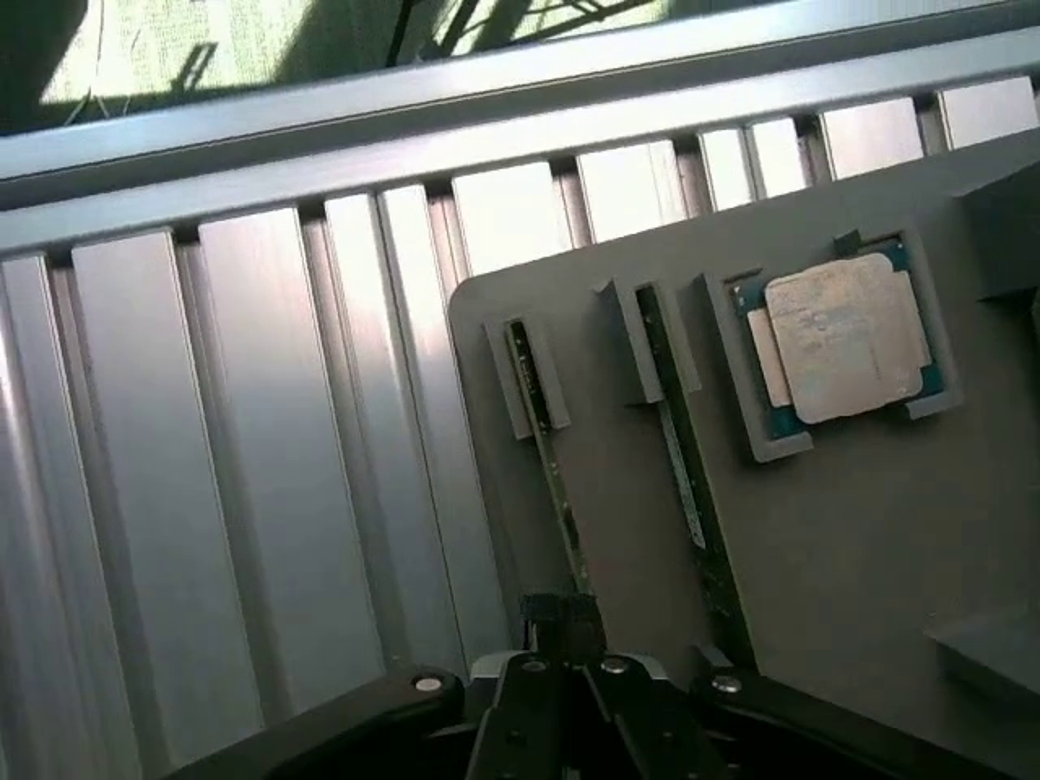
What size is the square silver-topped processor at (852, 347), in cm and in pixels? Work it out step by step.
Real span: about 4.3 cm
Opposite edges: (829, 262), (869, 408)
Span in pixels = sqrt((869 - 829)^2 + (408 - 262)^2) = 151 px
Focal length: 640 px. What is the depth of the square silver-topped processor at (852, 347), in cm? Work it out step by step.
Distance = focal length * real span / span in pixels = 640 * 4.3 / 151 = 18.2 cm
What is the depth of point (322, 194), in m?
0.198
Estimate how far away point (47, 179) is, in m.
0.195
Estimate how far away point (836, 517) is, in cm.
19.3
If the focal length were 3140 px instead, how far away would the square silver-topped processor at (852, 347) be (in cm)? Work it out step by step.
Distance = focal length * real span / span in pixels = 3140 * 4.3 / 151 = 89.4 cm
